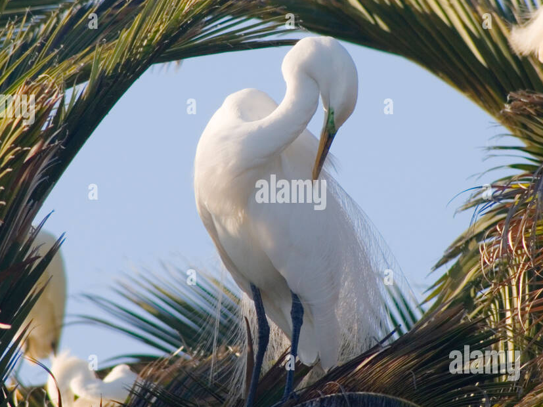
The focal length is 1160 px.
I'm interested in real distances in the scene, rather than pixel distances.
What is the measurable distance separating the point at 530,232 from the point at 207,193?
1.62 metres

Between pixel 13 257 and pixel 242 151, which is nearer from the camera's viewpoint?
pixel 13 257

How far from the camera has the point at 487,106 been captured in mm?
5594

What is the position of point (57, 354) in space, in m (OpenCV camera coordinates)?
(-1.40, 0.99, 7.60)

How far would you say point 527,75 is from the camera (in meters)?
5.53

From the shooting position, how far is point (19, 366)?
361cm

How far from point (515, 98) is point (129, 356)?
9.13 feet

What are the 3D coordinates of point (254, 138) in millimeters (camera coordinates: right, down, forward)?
(-66, -249, 4464)

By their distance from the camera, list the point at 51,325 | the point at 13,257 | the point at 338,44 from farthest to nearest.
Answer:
the point at 51,325
the point at 338,44
the point at 13,257

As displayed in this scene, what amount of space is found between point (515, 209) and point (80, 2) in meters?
2.46

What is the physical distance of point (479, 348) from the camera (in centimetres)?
367

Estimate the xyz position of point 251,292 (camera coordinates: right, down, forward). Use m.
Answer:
(-0.09, 0.39, 5.09)

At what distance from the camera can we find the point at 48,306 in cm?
906

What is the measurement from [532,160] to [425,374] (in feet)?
6.79

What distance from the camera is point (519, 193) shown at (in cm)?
357

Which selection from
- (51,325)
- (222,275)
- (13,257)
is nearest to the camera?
(13,257)

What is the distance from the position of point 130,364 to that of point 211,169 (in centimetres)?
238

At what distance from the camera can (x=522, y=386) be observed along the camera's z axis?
12.7ft

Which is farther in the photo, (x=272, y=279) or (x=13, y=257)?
(x=272, y=279)

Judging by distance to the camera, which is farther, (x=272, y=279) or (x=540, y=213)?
(x=272, y=279)

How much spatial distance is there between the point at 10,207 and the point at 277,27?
4.84 feet

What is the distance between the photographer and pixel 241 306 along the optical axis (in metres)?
5.51

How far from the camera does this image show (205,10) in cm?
354
